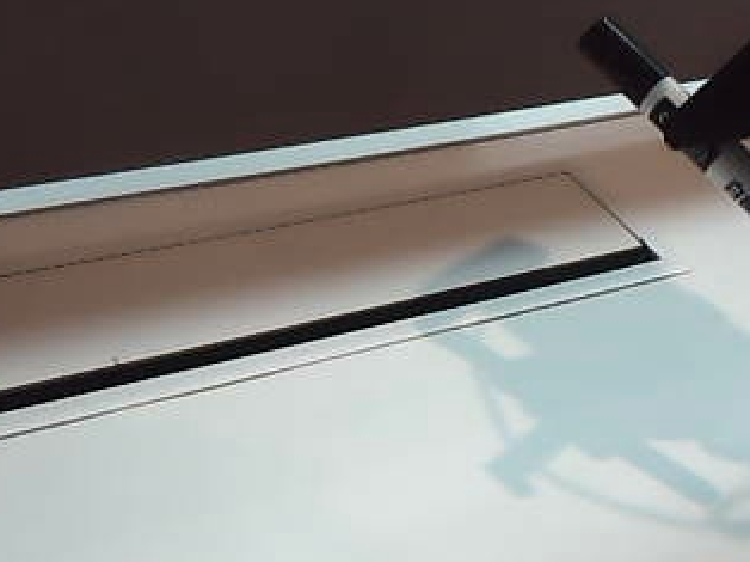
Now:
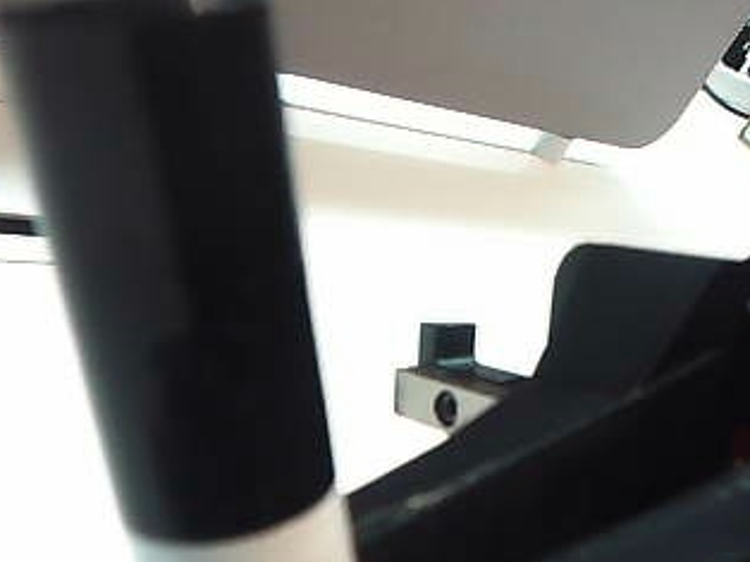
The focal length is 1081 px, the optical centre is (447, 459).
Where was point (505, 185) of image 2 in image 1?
out of view
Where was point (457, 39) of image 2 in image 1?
out of view
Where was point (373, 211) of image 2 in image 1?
hidden
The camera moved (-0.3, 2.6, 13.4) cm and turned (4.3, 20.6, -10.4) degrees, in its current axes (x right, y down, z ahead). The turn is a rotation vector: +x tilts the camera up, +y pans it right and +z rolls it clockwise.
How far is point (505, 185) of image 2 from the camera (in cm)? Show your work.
Same point in image 1: out of view, so can't triangulate
Depth by eye: about 67.0 cm
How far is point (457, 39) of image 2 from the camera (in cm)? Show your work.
Same point in image 1: out of view, so can't triangulate
Depth by eye: about 60.9 cm
